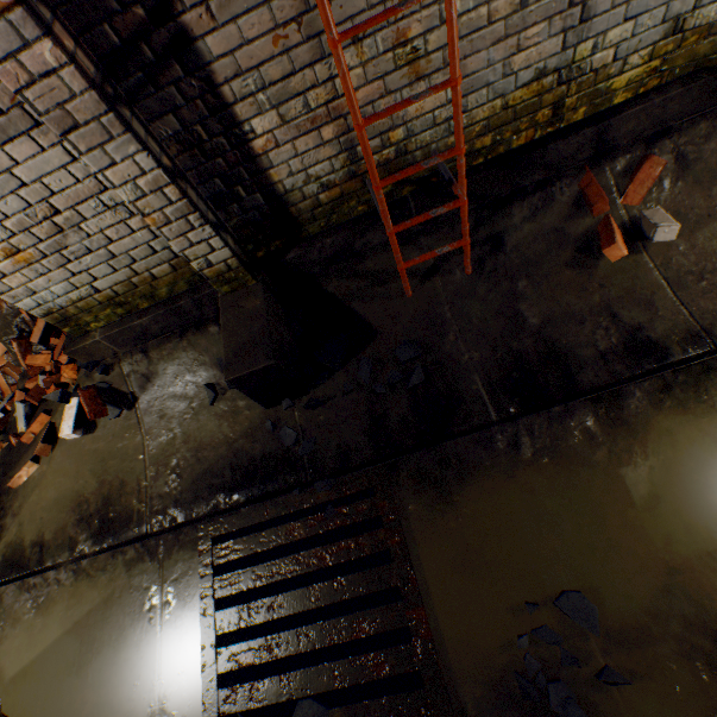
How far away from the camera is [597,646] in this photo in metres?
1.84

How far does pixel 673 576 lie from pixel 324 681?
189 cm

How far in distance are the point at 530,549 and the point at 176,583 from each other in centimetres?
230

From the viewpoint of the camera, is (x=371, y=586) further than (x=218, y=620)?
No

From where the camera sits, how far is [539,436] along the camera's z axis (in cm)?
233

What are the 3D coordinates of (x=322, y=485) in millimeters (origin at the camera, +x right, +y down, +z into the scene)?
(-241, 859, 2536)

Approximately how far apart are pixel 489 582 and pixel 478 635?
0.26 m

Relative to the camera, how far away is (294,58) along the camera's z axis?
1.80m

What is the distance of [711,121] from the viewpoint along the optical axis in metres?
2.43

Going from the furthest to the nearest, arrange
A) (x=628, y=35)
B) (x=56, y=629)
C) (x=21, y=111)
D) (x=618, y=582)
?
1. (x=56, y=629)
2. (x=628, y=35)
3. (x=618, y=582)
4. (x=21, y=111)

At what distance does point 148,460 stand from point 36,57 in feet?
8.01

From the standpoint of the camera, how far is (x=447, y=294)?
2.65 metres

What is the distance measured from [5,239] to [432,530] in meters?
3.00

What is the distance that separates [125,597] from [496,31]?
4.09 metres

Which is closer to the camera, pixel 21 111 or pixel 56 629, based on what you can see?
pixel 21 111

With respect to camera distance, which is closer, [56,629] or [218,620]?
[218,620]

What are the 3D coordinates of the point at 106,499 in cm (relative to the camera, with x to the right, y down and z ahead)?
(-193, 109, 287)

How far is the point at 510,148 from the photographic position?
248 cm

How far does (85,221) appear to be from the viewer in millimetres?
2195

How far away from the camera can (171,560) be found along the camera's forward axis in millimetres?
2653

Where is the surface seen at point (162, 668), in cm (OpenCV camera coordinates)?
(-124, 196, 235)

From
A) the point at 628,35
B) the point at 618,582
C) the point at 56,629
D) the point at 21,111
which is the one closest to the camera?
the point at 21,111

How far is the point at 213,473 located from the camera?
8.89ft
